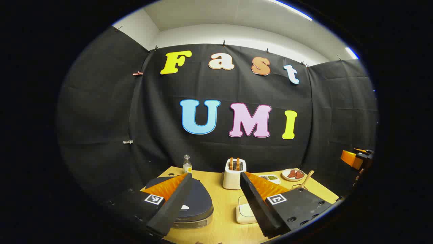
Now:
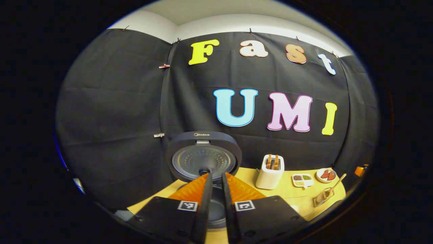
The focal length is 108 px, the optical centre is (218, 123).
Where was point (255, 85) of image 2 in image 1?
[218, 96]
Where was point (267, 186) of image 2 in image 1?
[233, 186]
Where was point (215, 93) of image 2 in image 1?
[181, 102]
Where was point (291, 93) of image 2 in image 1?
[251, 103]
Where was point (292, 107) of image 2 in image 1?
[251, 116]
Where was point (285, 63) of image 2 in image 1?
[249, 75]
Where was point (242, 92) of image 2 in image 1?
[206, 102]
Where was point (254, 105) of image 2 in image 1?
[216, 115]
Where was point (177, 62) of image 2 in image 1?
[150, 70]
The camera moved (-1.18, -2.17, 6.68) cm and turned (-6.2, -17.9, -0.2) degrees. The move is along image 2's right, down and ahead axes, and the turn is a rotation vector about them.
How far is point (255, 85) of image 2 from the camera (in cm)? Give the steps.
In image 1: (218, 96)
Lens distortion: too large to triangulate
Depth by eye ≈ 68.3 cm
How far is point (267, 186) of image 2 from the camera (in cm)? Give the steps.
In image 1: (233, 186)
Lens distortion: too large to triangulate
Depth by eye ≈ 44.3 cm
